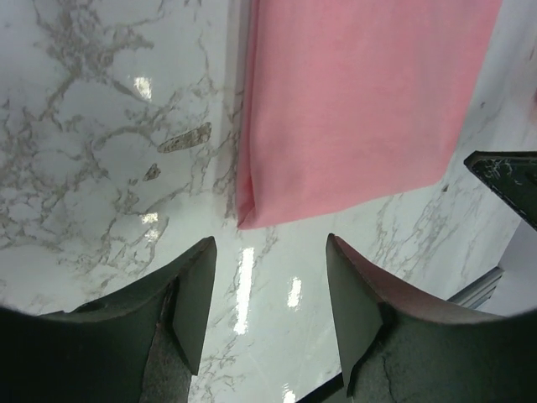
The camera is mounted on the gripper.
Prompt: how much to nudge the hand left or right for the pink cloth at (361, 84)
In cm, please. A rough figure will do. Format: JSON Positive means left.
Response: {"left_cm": -5}

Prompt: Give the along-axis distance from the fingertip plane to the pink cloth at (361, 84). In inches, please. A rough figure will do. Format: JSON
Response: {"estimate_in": 4}

